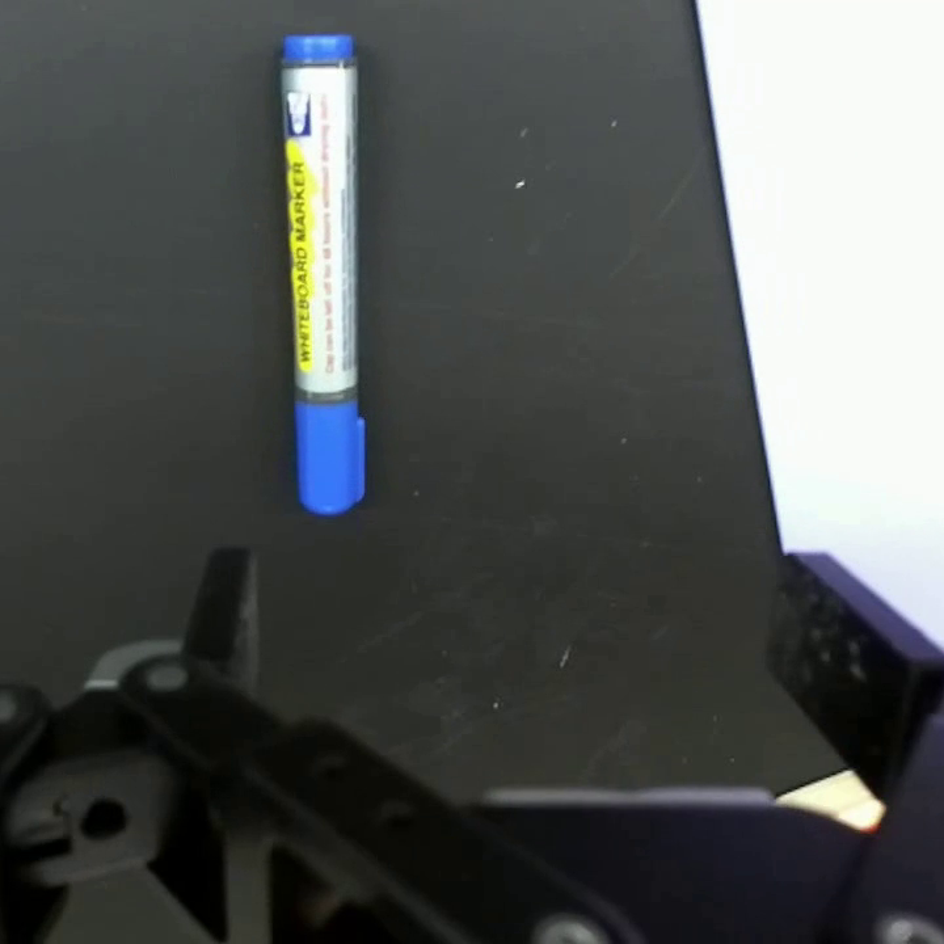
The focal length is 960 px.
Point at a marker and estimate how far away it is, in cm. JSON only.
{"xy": [328, 264], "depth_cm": 25.5}
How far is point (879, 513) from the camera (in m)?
0.32
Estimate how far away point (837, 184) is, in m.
0.27
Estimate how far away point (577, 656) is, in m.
0.33
